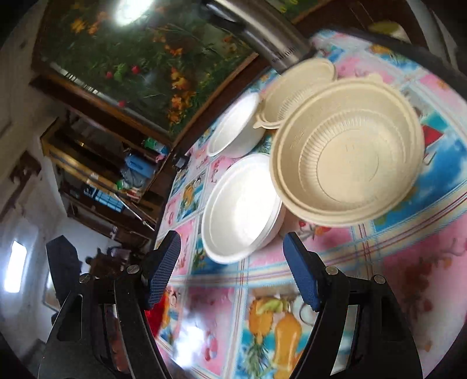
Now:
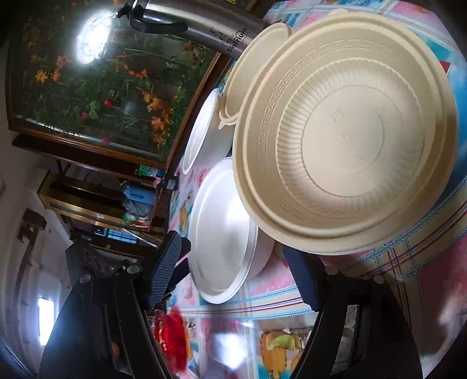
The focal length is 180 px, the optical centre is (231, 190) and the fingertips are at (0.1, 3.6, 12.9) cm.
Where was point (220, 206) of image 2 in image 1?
[238, 192]
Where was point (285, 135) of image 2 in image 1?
[309, 149]
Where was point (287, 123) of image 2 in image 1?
[312, 141]
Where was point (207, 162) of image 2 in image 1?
[231, 152]
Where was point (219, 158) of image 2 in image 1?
[244, 151]
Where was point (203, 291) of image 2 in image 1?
[212, 251]
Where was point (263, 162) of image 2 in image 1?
[291, 164]
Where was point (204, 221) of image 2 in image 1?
[221, 201]
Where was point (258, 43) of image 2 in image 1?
[304, 68]
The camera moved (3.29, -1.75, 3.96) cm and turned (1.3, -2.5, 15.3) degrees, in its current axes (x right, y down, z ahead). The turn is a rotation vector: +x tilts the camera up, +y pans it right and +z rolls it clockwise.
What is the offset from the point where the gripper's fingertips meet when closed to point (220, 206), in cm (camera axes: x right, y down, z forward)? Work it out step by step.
In image 1: (238, 192)
Lens distortion: small
With the camera's turn undone = (238, 192) rotated by (-1.3, 2.5, -15.3) degrees = (247, 193)
Disparity in x = 247 - 220 = 27 px
Pixels from centre = 247 - 231 = 16 px
Depth = (focal length · move right - pixels from centre · move ahead) / disparity = (180 · 3.29 - 16 · 3.96) / 27 = (592.2 - 63.36) / 27 = 528.84 / 27 = 19.6 cm
Right of the camera = (x - centre x) · depth / focal length = (220 - 231) · 19.6 / 180 = -1.2 cm
Down from the camera = (y - centre y) · depth / focal length = (206 - 190) · 19.6 / 180 = 1.7 cm
Offset = (right, down, depth) - fingertips = (-1.2, 1.7, 19.6) - (0.1, 3.6, 12.9) = (-1.3, -1.9, 6.7) cm
Between the fingers? no
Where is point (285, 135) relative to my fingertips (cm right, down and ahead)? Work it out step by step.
In image 1: (309, 149)
Lens distortion: too large to triangulate
Depth by eye ≈ 12.8 cm
Right of the camera ≈ 4.1 cm
Down from the camera ≈ -4.2 cm
Offset = (right, down, depth) - fingertips = (4.1, -4.2, 12.8) - (0.1, 3.6, 12.9) = (4.0, -7.8, -0.1) cm
Between the fingers? no
